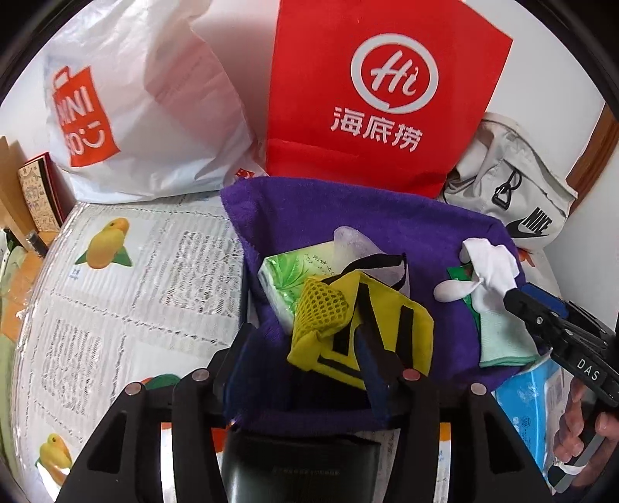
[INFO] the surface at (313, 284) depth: 5.4 inches
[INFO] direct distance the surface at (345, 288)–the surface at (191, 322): 4.7 inches
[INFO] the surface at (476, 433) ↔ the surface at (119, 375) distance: 8.6 inches
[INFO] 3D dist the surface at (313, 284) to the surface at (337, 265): 1.6 inches
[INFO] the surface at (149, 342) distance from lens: 5.9 inches
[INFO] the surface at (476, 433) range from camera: 1.7 inches
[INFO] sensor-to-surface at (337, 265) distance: 6.8 inches
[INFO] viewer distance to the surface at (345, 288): 5.6 inches
